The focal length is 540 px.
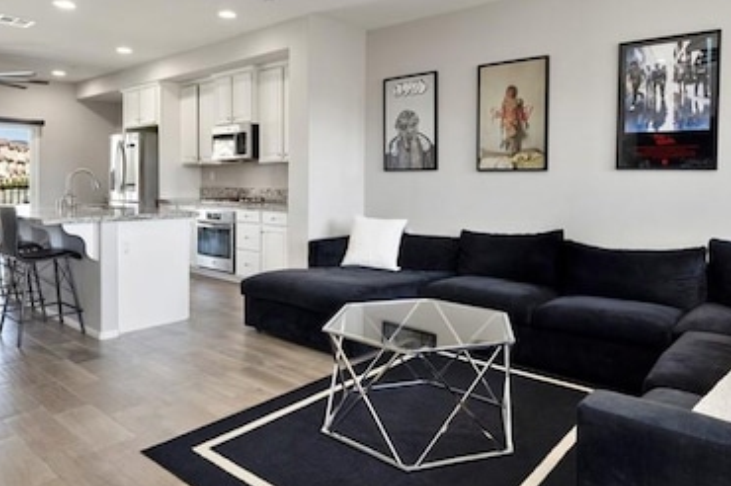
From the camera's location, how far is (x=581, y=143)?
14.1 ft

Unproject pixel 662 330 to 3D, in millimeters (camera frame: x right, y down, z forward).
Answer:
(1667, 475, 3111)

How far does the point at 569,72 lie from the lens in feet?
14.1

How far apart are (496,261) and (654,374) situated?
2.01 meters

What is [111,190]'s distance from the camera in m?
8.49

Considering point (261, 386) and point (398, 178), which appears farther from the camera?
point (398, 178)

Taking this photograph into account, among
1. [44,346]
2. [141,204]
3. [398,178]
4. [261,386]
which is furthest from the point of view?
[141,204]

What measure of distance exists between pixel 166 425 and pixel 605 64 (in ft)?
12.8

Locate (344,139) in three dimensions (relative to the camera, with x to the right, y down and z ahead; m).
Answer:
(-0.22, -1.10, 5.52)

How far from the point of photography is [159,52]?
6.58m

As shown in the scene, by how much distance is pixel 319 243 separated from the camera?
4924 mm

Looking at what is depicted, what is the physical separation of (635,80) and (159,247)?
13.1ft

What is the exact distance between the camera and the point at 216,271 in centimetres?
666

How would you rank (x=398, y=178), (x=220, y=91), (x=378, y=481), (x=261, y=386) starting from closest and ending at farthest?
1. (x=378, y=481)
2. (x=261, y=386)
3. (x=398, y=178)
4. (x=220, y=91)

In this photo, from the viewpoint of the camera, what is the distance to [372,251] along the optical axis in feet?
15.8

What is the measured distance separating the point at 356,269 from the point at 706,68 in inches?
120

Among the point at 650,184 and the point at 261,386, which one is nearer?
the point at 261,386

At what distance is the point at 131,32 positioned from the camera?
18.5 feet

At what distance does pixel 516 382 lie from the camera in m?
3.48

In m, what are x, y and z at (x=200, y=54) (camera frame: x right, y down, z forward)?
(-2.03, -2.33, 6.34)

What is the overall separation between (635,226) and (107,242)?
4.04m

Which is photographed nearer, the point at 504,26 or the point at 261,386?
the point at 261,386

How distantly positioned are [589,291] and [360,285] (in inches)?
63.8
